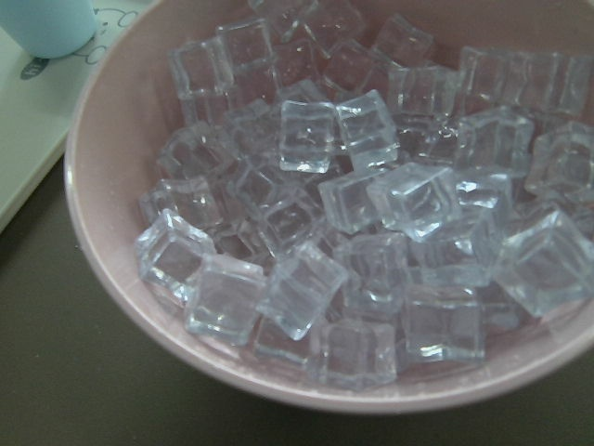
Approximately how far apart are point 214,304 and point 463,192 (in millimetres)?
99

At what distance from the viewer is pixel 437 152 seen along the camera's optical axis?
19.1 centimetres

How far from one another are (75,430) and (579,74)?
26.7cm

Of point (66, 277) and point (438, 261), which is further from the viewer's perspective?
point (66, 277)

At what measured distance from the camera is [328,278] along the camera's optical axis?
15.3 centimetres

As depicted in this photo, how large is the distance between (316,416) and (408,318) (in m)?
0.07

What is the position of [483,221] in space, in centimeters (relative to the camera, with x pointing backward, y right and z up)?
(-15.0, 6.4, 0.1)

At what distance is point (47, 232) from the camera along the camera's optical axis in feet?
0.82

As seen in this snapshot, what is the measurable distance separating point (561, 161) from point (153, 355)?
0.642 feet

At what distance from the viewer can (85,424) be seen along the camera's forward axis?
199mm

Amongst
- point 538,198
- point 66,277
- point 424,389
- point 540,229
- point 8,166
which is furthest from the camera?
point 8,166

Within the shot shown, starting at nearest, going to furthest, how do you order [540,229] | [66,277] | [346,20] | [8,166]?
[540,229] < [346,20] < [66,277] < [8,166]

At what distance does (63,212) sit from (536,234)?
0.24 meters

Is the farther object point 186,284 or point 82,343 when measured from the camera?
point 82,343

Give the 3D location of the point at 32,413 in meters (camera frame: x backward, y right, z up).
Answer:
(-0.203, -0.126, -0.089)

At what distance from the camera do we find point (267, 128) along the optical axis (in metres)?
0.20

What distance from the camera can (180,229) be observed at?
0.508 feet

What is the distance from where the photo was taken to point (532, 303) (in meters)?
0.14

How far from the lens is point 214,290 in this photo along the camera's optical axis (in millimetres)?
144

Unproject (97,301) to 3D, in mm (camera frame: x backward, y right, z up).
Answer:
(-227, -105, -40)

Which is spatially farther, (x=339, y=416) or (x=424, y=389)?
(x=339, y=416)

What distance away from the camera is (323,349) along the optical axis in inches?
5.81

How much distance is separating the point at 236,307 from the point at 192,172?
2.89 inches
